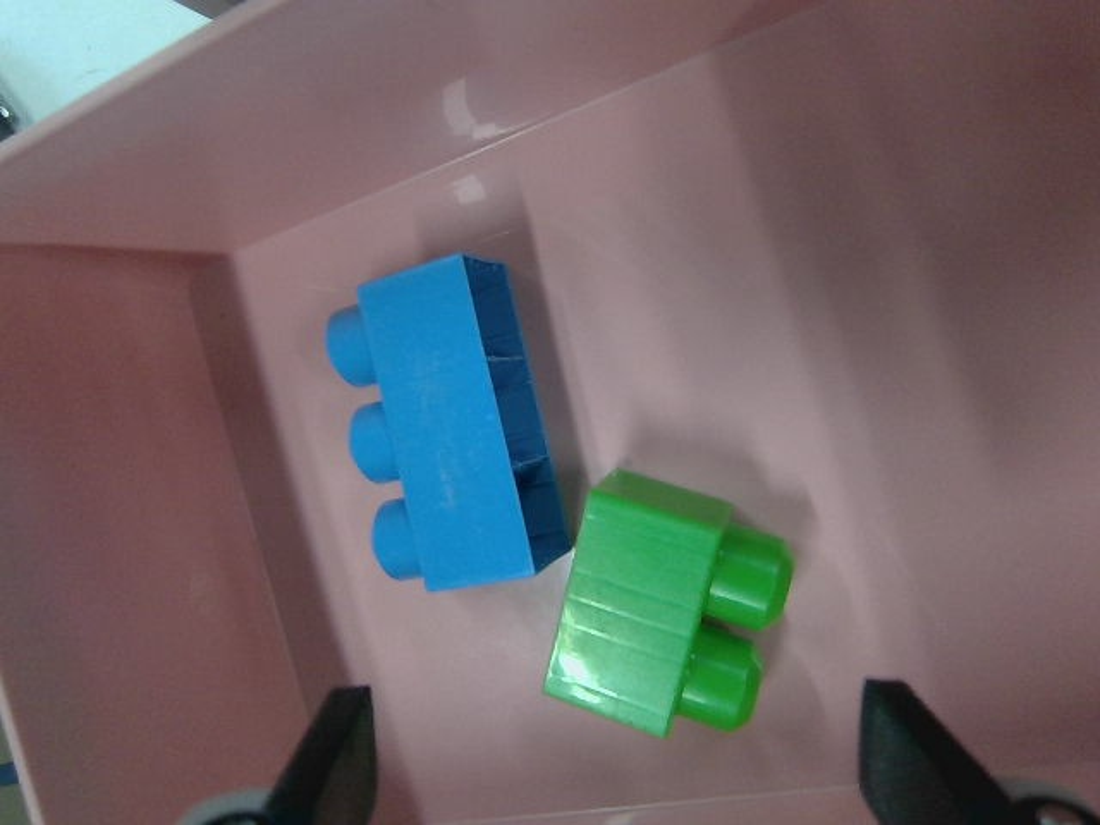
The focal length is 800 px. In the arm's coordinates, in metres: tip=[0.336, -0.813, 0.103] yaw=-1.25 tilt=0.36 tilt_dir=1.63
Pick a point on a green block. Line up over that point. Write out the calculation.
Green block: at (662, 562)
Spot straight below the gripper: (673, 618)
Error right in the picture ~ -0.003 m
Error up in the picture ~ 0.016 m
Picture right, in the arm's axes = (cos(yaw), sin(yaw)) = (cos(-1.25), sin(-1.25)) = (0.315, -0.949)
Picture up, in the arm's axes = (-sin(yaw), cos(yaw)) = (0.949, 0.315)
Move = error right * picture right + error up * picture up = -0.003 * (0.315, -0.949) + 0.016 * (0.949, 0.315) = (0.014, 0.008) m
Goal = tip + move = (0.336, -0.813) + (0.014, 0.008) = (0.350, -0.805) m
Distance to move = sqrt(0.014**2 + 0.008**2) = 0.016 m
Already lined up (within 0.02 m)? 0.016 < 0.02, so yes
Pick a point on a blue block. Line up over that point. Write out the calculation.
Blue block: at (452, 430)
Spot straight below the gripper: (673, 618)
Error right in the picture ~ -0.064 m
Error up in the picture ~ 0.052 m
Picture right, in the arm's axes = (cos(yaw), sin(yaw)) = (cos(-1.25), sin(-1.25)) = (0.315, -0.949)
Picture up, in the arm's axes = (-sin(yaw), cos(yaw)) = (0.949, 0.315)
Move = error right * picture right + error up * picture up = -0.064 * (0.315, -0.949) + 0.052 * (0.949, 0.315) = (0.029, 0.077) m
Goal = tip + move = (0.336, -0.813) + (0.029, 0.077) = (0.365, -0.736) m
Distance to move = sqrt(0.029**2 + 0.077**2) = 0.082 m
Already lined up (within 0.02 m)? 0.082 >= 0.02, so no
